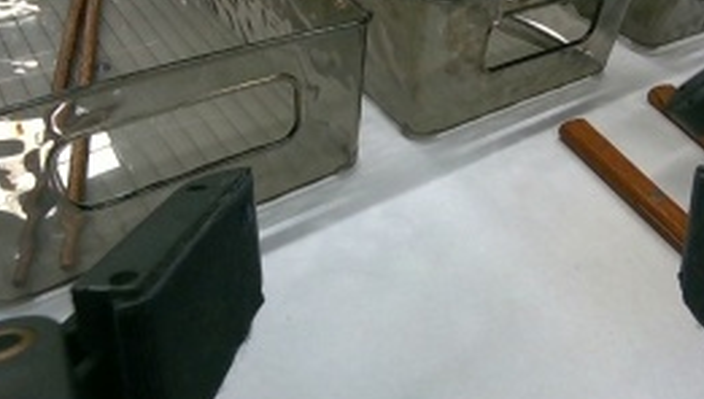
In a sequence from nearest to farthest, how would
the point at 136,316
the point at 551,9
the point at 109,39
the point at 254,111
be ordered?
the point at 136,316 → the point at 254,111 → the point at 109,39 → the point at 551,9

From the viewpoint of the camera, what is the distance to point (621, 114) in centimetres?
31.2

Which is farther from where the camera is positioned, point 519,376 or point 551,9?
point 551,9

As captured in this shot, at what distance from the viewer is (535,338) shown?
0.209 metres

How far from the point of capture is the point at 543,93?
321 millimetres

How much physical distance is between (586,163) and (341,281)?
0.457 ft

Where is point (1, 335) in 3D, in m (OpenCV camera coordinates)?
(-0.035, 0.014, 0.065)

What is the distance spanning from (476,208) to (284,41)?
0.111 meters

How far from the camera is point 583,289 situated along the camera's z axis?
22.4cm

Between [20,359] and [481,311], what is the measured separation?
177mm

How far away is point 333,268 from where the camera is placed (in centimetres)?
23.1

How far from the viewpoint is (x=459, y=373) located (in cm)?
19.9

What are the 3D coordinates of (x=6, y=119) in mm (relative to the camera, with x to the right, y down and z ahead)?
(-93, -22, 171)

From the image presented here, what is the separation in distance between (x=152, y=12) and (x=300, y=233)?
201mm

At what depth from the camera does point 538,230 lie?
0.247m

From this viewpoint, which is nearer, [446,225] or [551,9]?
[446,225]

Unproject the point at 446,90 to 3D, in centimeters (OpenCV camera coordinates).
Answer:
(4.5, -5.2, 27.1)

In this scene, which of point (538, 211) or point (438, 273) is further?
point (538, 211)

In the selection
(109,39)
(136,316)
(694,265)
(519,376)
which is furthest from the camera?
(109,39)

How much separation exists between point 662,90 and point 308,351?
0.840ft

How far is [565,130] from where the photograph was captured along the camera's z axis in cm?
28.6

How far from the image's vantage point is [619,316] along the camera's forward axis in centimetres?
21.6

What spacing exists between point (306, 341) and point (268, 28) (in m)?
0.170
